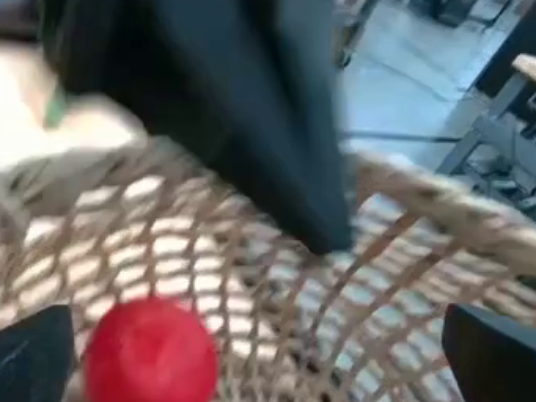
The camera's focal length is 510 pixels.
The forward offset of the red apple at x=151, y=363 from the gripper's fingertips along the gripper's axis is 13.0 centimetres.
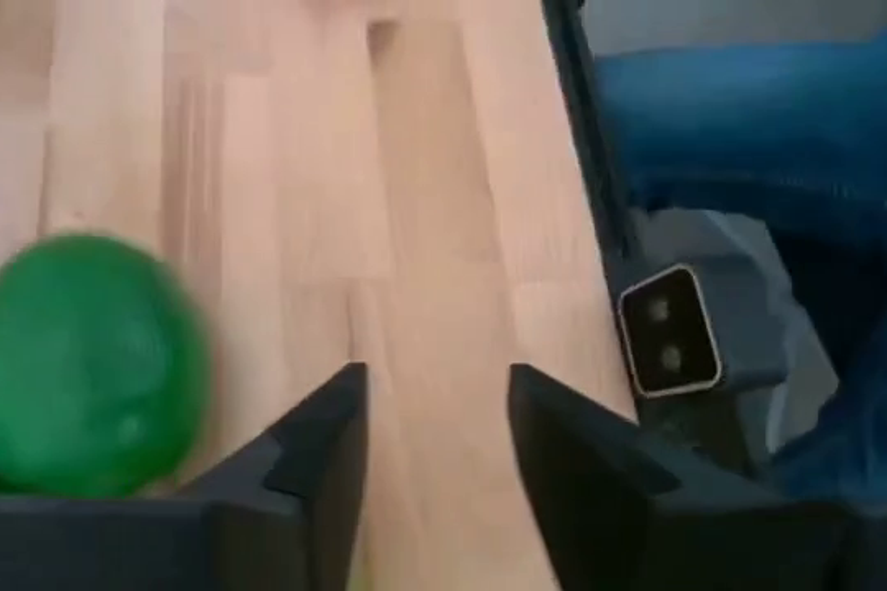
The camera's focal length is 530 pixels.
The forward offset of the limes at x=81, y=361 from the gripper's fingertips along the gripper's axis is 2.9 centimetres.
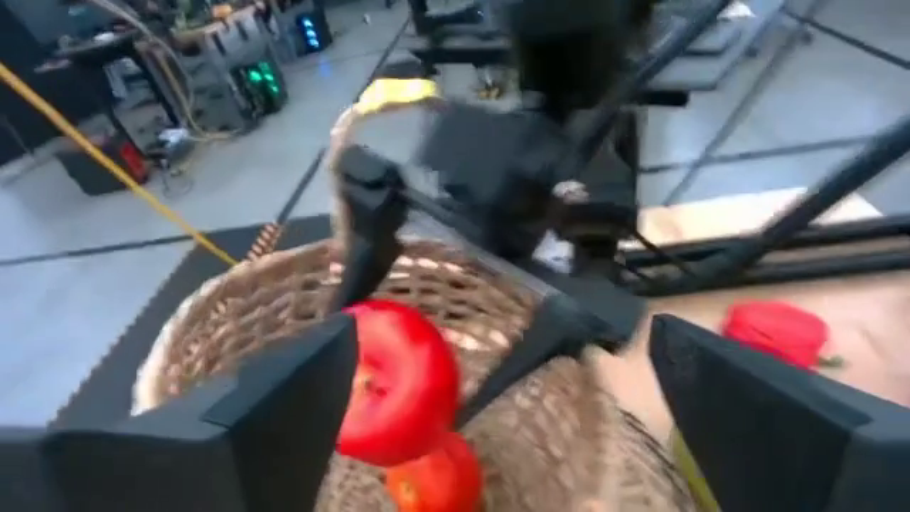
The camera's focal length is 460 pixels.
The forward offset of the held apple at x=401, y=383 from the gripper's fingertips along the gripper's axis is 7.1 centimetres.
